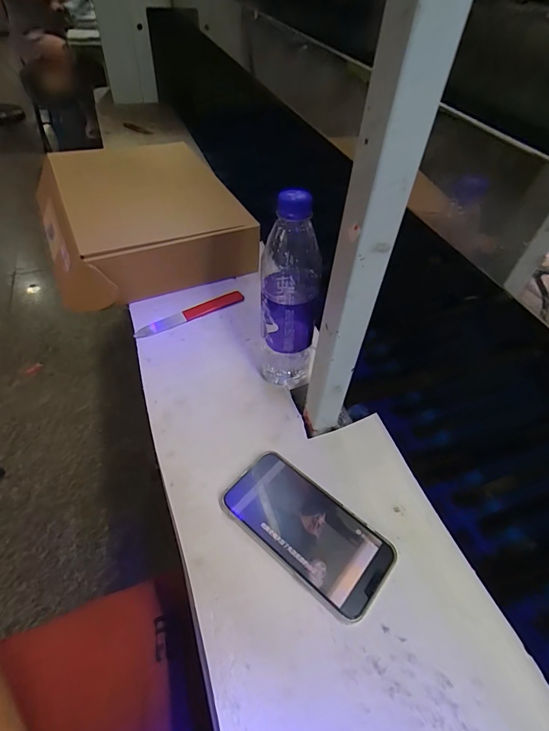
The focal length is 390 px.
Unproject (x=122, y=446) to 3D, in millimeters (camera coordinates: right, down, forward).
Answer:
(-470, 248, 1212)

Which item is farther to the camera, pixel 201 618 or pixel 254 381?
pixel 254 381

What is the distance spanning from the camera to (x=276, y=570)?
0.356 m

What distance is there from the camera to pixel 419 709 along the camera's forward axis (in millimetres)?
299

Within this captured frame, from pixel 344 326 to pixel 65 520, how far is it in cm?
108.5

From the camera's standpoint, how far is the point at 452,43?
19.7 cm

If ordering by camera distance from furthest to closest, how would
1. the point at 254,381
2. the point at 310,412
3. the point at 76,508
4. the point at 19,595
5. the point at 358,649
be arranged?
1. the point at 76,508
2. the point at 19,595
3. the point at 254,381
4. the point at 310,412
5. the point at 358,649

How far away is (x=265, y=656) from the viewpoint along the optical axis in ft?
1.040

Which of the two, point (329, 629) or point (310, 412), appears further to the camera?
point (310, 412)

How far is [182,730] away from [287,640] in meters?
0.233

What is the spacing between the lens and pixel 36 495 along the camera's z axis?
1.115m

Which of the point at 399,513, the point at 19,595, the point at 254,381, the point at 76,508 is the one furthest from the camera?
the point at 76,508

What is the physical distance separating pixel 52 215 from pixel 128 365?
76.5 centimetres

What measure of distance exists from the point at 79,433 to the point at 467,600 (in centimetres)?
120.8

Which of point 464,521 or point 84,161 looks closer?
point 464,521

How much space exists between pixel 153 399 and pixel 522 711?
17.29 inches

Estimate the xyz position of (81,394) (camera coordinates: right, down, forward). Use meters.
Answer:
(-0.657, 0.100, 1.341)

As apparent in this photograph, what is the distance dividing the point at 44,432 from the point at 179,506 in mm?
1087

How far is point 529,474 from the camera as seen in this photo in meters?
0.531

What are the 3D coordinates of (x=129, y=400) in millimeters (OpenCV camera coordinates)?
(-465, 111, 1263)

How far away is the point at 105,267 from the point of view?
0.533 meters

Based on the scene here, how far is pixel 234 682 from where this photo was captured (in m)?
0.305

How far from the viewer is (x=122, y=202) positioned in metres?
0.869
